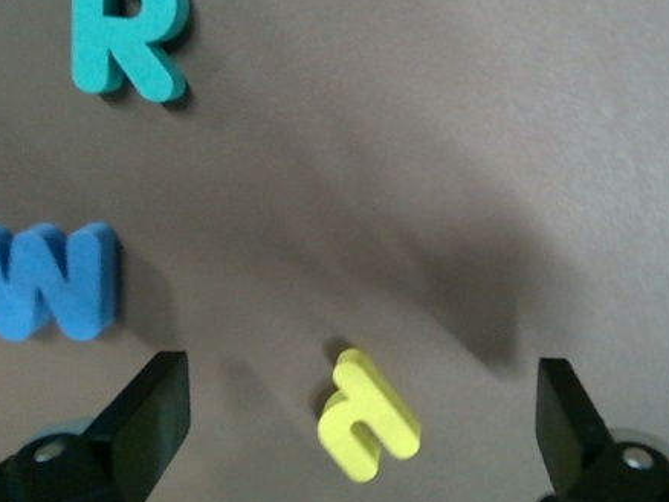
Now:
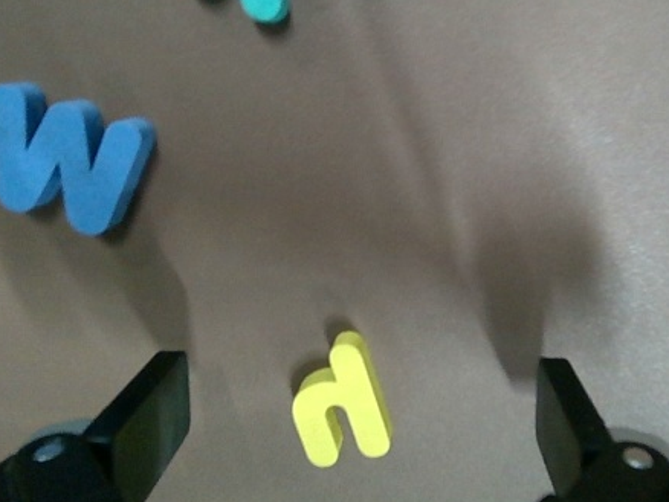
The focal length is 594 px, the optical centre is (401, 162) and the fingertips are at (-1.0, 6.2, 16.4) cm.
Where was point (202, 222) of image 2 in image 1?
[183, 293]
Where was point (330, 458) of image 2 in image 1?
[370, 471]
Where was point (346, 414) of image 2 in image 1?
[371, 428]
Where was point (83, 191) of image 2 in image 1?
[68, 303]
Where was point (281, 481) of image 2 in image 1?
[330, 500]
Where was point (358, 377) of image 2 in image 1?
[369, 391]
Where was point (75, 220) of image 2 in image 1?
[71, 331]
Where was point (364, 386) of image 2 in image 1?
[378, 398]
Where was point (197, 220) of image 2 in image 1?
[178, 293]
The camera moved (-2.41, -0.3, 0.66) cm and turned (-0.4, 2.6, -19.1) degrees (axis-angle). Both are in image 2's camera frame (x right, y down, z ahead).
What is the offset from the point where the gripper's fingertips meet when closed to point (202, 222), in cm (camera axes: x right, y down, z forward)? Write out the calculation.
Same point in image 1: (183, 293)
Lens distortion: small
Corrected for the turn = (183, 293) rotated by (0.4, -2.6, 19.1) degrees = (122, 207)
Disparity in x = 122 - 202 = -80 px
Pixels from centre = 122 - 401 = -279 px
Depth = (focal length × move right - pixels from centre × move ahead) / disparity = (594 × (-2.41) - (-279) × 0.66) / (-80) = (-1431.54 - (-184.14)) / (-80) = -1247.4 / (-80) = 15.6 cm
Right of the camera = (x - centre x) × depth / focal length = (202 - 401) × 15.6 / 594 = -5.2 cm
Down from the camera = (y - centre y) × depth / focal length = (222 - 162) × 15.6 / 594 = 1.6 cm
From the fingertips = (right, down, depth) - fingertips = (-5.2, 1.6, 15.6) - (-1.0, 6.2, 16.4) = (-4.2, -4.6, -0.8) cm
Between the fingers? no
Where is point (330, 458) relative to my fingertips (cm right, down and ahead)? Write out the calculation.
Same point in image 1: (370, 471)
Lens distortion: small
Corrected for the turn = (370, 471) rotated by (0.4, -2.6, 19.1) degrees = (244, 436)
Disparity in x = 244 - 330 = -86 px
Pixels from centre = 244 - 401 = -157 px
Depth = (focal length × move right - pixels from centre × move ahead) / disparity = (594 × (-2.41) - (-157) × 0.66) / (-86) = (-1431.54 - (-103.62)) / (-86) = -1327.92 / (-86) = 15.4 cm
Right of the camera = (x - centre x) × depth / focal length = (330 - 401) × 15.4 / 594 = -1.8 cm
Down from the camera = (y - centre y) × depth / focal length = (458 - 162) × 15.4 / 594 = 7.7 cm
From the fingertips = (right, down, depth) - fingertips = (-1.8, 7.7, 15.4) - (-1.0, 6.2, 16.4) = (-0.8, 1.5, -1.0) cm
Between the fingers? maybe
